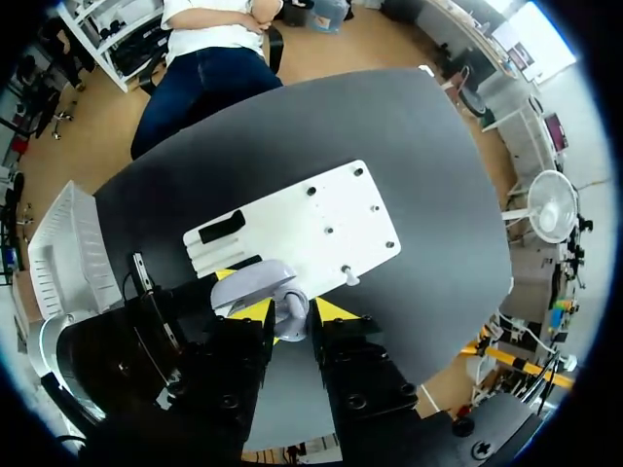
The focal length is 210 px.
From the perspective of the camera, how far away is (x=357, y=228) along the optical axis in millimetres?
296

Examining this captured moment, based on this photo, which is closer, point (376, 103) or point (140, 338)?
point (140, 338)

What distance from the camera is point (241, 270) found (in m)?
0.098

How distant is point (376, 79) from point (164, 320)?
0.508 m

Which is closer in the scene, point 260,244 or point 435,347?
point 260,244

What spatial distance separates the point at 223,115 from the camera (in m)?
0.295

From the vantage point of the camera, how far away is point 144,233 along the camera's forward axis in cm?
26.7

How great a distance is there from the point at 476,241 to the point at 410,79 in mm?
407

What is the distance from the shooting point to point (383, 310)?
298 mm

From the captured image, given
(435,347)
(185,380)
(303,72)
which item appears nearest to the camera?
(185,380)

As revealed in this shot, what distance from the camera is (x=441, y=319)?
310 mm

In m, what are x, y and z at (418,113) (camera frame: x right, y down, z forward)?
(0.250, -0.241, 0.336)

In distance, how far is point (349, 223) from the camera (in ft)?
0.967

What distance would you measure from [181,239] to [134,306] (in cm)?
18.7

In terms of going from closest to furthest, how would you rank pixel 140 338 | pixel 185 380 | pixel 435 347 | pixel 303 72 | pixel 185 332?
pixel 185 380 → pixel 140 338 → pixel 185 332 → pixel 435 347 → pixel 303 72

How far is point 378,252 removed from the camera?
297 millimetres

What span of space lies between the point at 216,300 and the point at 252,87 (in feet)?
2.211

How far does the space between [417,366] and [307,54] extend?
1.806 m

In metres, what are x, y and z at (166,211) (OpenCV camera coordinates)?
(-0.208, -0.024, 0.274)

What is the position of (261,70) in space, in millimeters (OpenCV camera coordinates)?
(-133, -536, 549)

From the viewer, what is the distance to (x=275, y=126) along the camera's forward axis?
11.86 inches

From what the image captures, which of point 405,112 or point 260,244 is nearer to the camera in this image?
point 260,244

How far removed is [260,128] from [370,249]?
25.4 cm
